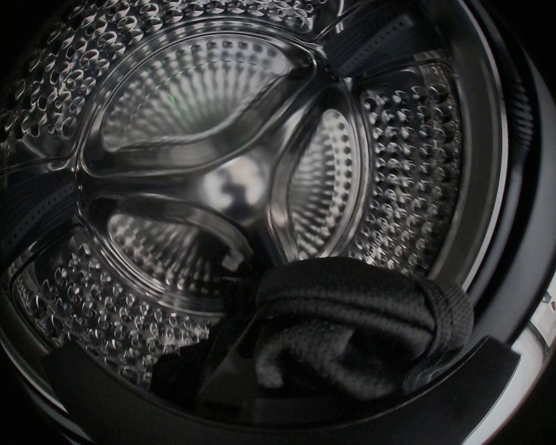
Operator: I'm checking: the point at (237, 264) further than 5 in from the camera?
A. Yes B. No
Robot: A
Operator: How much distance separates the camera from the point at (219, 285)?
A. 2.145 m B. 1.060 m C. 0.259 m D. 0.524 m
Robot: C
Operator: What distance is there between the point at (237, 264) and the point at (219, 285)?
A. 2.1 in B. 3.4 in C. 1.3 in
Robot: A
